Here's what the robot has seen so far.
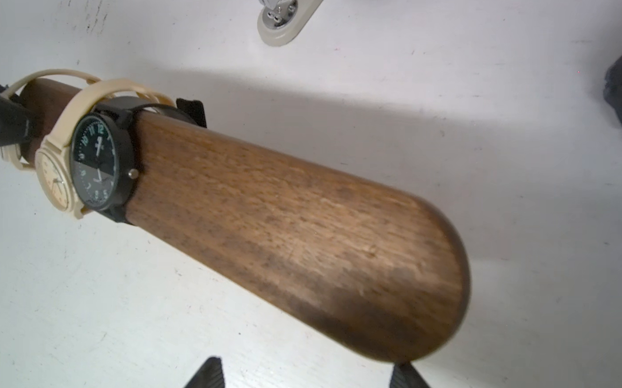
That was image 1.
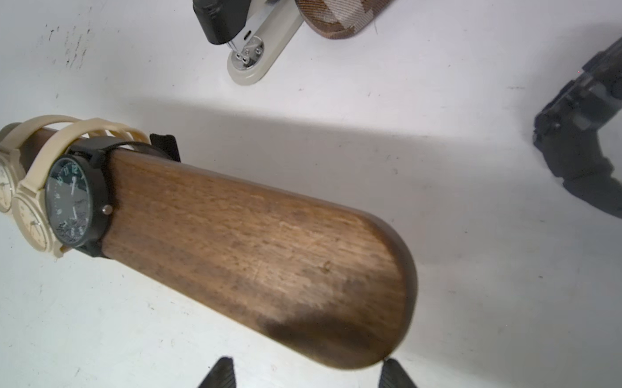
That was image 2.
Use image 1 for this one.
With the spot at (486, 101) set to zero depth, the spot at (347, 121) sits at 2.6 cm.
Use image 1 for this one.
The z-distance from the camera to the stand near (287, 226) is 9.7 cm.
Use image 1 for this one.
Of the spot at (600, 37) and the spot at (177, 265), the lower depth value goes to the spot at (600, 37).
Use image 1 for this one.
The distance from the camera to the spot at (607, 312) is 13.1 cm.
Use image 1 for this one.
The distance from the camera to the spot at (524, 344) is 13.8 cm.
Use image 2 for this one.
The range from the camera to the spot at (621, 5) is 16.9 cm.
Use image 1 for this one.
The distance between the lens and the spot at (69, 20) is 35.0 cm.
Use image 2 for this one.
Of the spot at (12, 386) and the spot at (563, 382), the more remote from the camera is the spot at (12, 386).
